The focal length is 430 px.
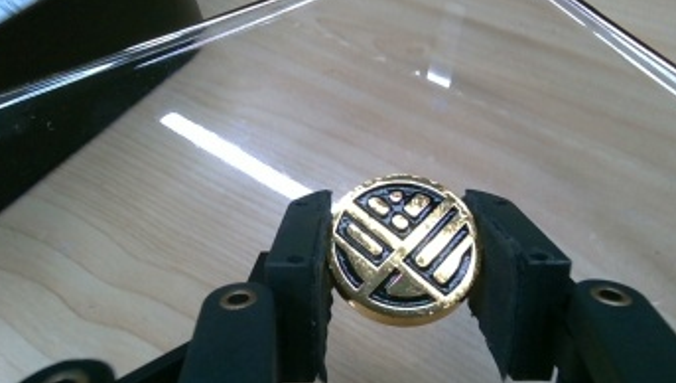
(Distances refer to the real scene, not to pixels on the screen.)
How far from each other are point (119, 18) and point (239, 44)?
6.5cm

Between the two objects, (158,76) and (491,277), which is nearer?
(491,277)

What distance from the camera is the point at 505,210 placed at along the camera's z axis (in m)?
0.088

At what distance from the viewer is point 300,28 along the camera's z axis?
0.808 feet

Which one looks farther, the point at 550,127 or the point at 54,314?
the point at 550,127

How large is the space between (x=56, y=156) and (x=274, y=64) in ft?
0.367

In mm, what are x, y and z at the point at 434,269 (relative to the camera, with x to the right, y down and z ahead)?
(19, 15, 83)

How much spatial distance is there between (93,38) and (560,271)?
0.660ft

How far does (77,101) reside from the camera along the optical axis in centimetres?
19.5

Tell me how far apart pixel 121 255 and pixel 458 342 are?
0.135 metres

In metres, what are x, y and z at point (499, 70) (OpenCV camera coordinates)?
(0.083, -0.062, 0.216)

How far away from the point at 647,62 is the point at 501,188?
116 millimetres

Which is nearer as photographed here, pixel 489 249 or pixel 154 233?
pixel 489 249

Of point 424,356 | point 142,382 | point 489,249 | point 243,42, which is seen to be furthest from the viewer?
point 243,42

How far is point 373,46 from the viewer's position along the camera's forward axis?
0.233m

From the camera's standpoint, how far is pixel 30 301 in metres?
0.169

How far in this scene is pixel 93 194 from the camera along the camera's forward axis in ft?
0.636

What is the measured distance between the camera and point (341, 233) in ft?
0.297

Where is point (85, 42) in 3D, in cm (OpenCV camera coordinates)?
(-10.6, -6.3, 18.6)

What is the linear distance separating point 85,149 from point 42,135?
21mm

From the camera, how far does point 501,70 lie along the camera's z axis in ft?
0.710

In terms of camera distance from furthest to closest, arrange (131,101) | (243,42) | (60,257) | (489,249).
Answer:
(243,42) > (131,101) > (60,257) > (489,249)

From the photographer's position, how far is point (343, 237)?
0.090 m
